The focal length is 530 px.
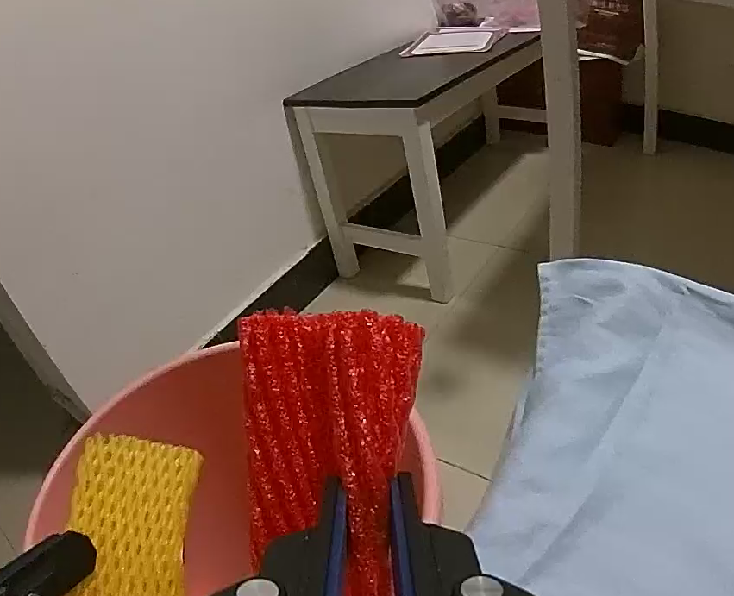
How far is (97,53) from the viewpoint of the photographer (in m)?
0.679

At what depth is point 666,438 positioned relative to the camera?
0.237 m

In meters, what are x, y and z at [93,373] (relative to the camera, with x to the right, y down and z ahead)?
(-0.459, 0.116, 0.800)

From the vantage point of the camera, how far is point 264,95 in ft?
3.190

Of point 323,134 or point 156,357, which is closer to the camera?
point 156,357

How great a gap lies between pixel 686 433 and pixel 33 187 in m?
0.809

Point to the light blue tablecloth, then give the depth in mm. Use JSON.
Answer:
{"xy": [674, 427], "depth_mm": 241}

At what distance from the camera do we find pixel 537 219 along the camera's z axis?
1.316m

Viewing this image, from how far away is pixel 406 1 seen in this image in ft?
4.133

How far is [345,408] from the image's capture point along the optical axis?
0.131m

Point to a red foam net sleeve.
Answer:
(331, 410)

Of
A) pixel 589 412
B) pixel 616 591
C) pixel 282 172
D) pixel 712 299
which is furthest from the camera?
pixel 282 172

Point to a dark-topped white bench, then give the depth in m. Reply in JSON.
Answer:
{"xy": [398, 96], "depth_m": 0.885}

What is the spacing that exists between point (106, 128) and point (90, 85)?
77mm

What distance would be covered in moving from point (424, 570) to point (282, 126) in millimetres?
1048

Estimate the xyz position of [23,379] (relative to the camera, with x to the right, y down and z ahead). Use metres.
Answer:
(-0.935, 0.195, 1.216)

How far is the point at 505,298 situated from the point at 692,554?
0.932m

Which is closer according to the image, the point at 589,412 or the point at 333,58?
the point at 589,412

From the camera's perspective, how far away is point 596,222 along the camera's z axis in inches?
49.81

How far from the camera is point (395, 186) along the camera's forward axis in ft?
4.618
